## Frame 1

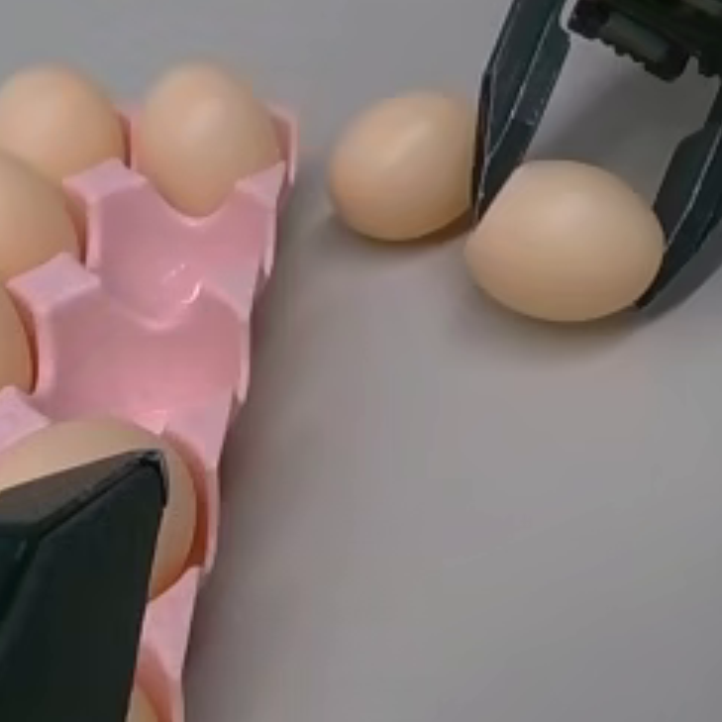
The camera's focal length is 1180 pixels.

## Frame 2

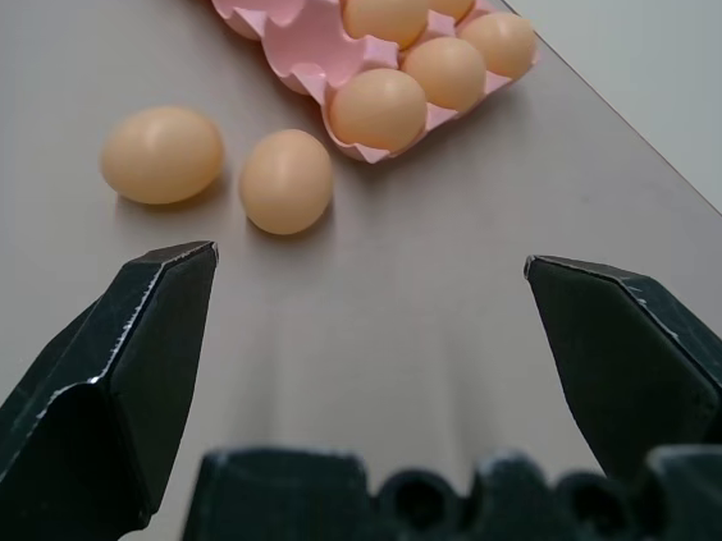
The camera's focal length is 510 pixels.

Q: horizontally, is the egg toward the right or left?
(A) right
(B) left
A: B
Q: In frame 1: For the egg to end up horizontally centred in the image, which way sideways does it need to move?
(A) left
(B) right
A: A
